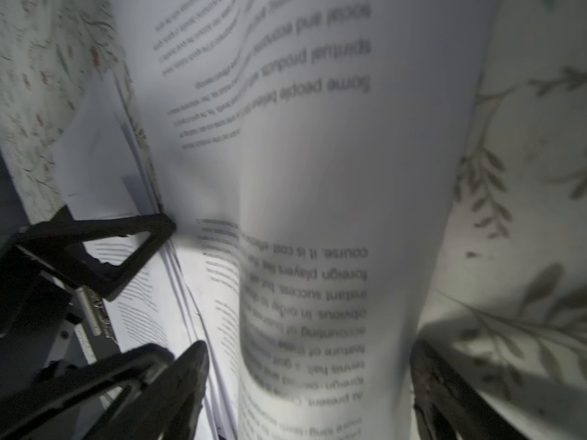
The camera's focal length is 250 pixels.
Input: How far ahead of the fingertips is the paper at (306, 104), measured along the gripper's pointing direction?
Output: approximately 0.8 centimetres
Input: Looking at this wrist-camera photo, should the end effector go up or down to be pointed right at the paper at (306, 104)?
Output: up
